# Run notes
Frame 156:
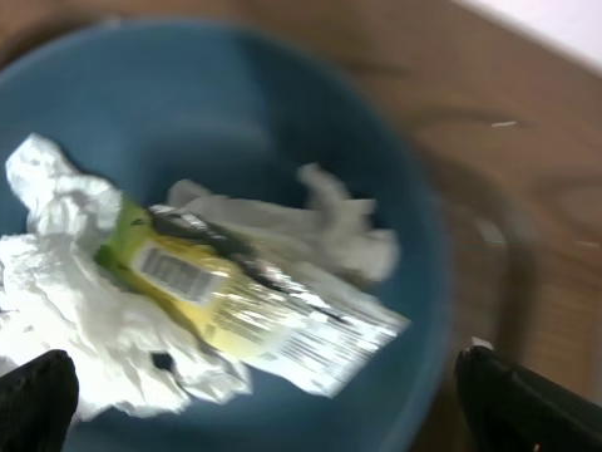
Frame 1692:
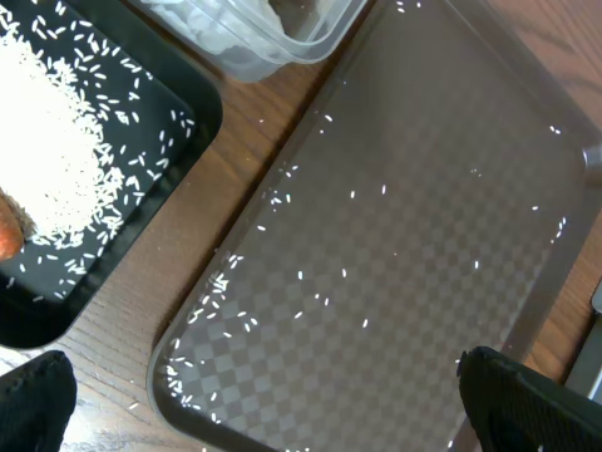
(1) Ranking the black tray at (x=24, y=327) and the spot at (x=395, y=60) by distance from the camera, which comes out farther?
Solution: spot at (x=395, y=60)
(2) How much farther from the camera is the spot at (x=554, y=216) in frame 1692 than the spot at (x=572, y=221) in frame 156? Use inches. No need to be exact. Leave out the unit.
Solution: 5
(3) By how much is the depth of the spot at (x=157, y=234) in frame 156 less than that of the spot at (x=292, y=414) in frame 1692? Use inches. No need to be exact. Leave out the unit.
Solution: 7
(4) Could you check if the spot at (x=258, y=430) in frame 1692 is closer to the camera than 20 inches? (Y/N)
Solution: Y.
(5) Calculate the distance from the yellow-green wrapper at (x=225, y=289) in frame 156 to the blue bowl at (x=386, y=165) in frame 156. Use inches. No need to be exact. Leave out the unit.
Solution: 3
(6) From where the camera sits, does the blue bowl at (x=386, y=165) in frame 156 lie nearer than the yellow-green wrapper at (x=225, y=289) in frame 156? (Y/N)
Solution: N.
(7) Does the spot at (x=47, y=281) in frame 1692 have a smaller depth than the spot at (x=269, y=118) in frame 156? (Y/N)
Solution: N.
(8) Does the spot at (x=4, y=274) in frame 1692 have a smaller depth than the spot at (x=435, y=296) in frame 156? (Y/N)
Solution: N.
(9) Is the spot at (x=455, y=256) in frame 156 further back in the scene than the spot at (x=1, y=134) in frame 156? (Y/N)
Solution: Y.
